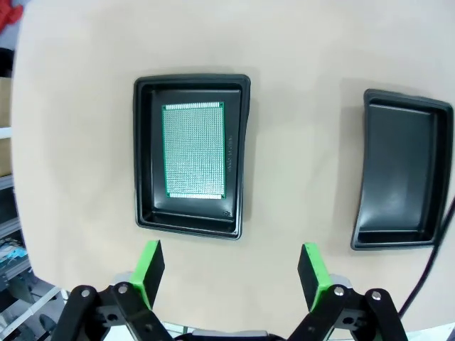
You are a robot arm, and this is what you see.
From where this photo was taken, how far away is the flat green BCB?
A: 47.2 centimetres
B: 31.2 centimetres
Answer:
B
From the image, estimate how long the flat green BCB really is.
A: 11.9 centimetres
B: 17.7 centimetres
Answer:
A
